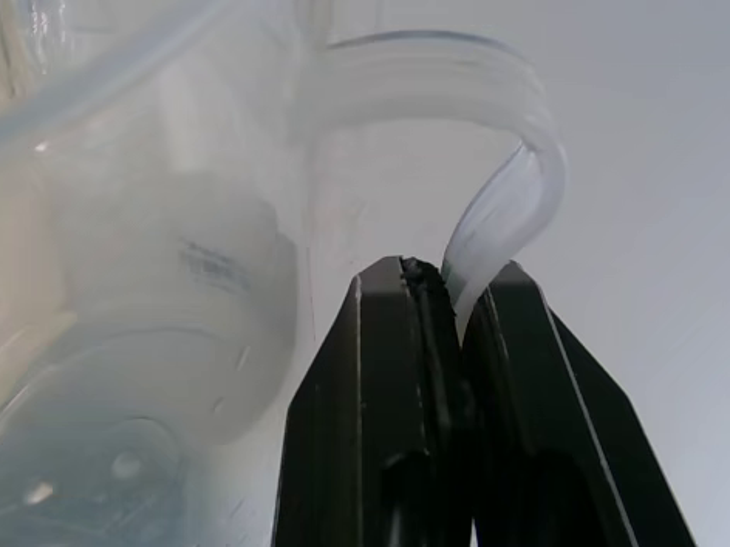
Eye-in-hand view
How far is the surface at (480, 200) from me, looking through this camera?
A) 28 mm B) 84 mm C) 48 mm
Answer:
B
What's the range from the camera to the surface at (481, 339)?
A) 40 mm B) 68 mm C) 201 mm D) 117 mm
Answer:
B
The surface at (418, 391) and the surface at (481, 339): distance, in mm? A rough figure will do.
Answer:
10 mm
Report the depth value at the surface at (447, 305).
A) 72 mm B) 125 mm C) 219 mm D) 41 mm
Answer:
A
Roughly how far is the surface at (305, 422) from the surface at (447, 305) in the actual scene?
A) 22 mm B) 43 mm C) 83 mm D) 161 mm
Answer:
A
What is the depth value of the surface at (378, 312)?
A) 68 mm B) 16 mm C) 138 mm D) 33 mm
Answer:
A
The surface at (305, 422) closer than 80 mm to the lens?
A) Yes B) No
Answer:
A
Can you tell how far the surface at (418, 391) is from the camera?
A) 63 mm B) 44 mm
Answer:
A
